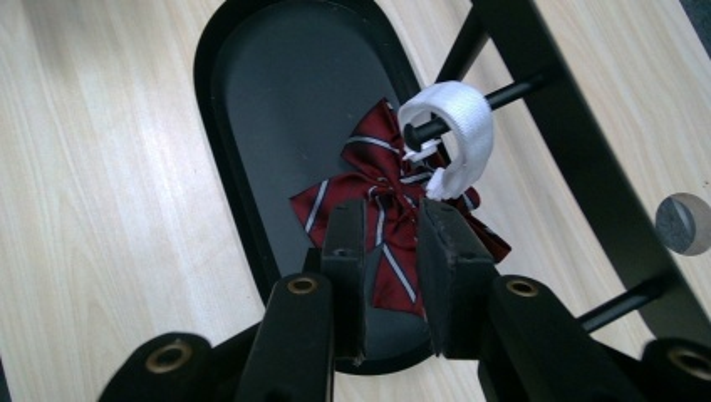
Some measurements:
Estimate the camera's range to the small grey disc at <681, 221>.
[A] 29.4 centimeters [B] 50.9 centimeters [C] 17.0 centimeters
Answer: A
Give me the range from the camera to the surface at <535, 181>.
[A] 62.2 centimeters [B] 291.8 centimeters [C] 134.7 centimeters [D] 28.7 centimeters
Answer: D
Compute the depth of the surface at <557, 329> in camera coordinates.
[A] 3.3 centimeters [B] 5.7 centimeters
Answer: B
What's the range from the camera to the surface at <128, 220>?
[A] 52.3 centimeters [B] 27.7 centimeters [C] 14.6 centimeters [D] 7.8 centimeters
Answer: B
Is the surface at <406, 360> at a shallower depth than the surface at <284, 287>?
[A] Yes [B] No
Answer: B
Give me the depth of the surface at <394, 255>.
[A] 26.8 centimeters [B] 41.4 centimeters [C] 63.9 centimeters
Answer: A
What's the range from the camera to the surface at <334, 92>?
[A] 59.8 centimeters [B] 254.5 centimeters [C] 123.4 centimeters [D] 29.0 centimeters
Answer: D
